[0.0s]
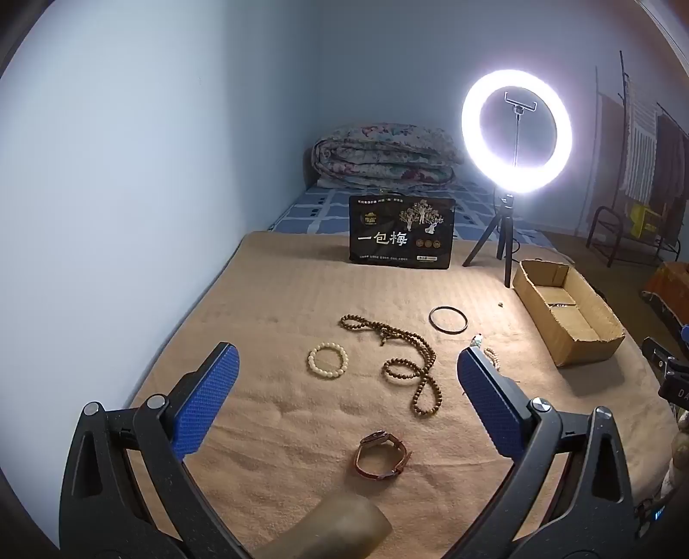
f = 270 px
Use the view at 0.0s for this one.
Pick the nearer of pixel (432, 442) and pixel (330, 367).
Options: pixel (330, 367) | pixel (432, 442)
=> pixel (432, 442)
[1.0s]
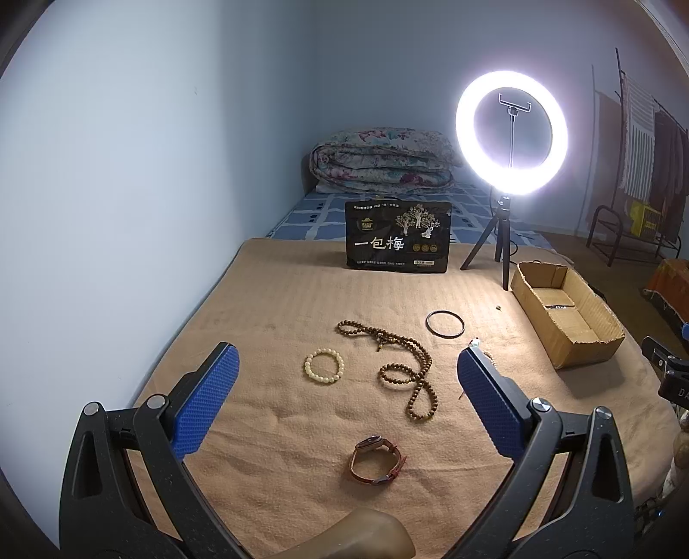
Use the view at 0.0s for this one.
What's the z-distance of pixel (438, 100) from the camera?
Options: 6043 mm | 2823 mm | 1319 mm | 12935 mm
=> 1319 mm
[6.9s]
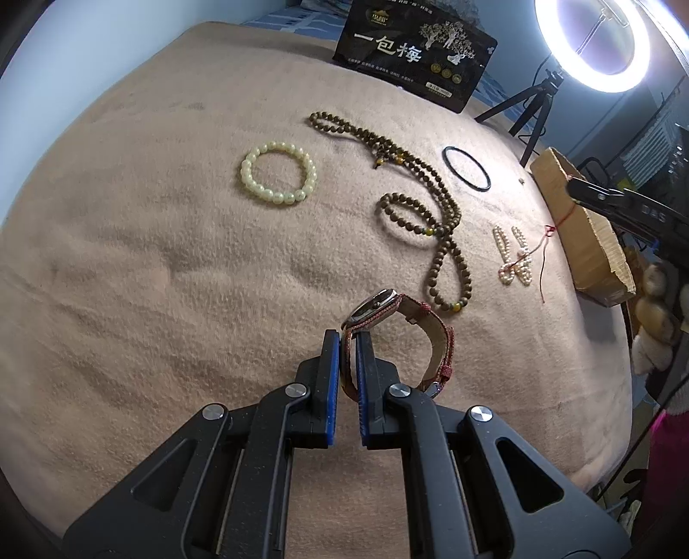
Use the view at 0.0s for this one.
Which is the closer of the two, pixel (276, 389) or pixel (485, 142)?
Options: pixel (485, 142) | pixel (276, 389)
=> pixel (276, 389)
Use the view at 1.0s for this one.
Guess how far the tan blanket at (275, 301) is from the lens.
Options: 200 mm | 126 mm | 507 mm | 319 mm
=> 507 mm
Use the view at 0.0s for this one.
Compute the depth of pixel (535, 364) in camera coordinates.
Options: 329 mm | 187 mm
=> 329 mm
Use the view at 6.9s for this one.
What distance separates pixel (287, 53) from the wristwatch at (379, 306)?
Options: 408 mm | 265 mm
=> 408 mm
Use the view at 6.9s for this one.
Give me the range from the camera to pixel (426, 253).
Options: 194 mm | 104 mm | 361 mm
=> 194 mm
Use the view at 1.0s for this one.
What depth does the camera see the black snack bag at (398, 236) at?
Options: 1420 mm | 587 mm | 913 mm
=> 587 mm
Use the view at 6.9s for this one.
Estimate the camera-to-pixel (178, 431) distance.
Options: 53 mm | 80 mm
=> 53 mm
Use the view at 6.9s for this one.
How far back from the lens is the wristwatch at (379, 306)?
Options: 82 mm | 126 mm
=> 126 mm
